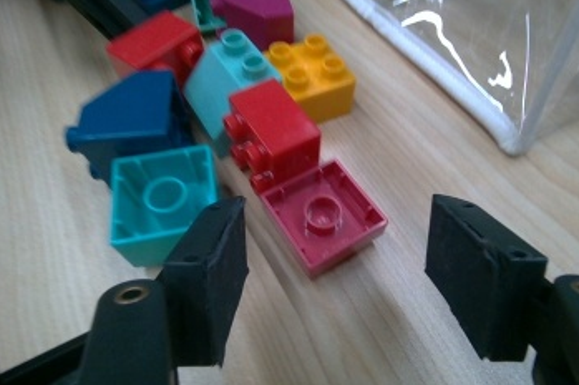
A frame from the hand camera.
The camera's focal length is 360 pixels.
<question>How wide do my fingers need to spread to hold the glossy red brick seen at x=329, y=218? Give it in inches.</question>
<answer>Somewhere near 1.2in.</answer>
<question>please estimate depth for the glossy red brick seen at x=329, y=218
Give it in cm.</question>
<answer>Around 12.6cm.</answer>
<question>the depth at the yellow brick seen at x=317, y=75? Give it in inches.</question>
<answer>5.9in or so.</answer>
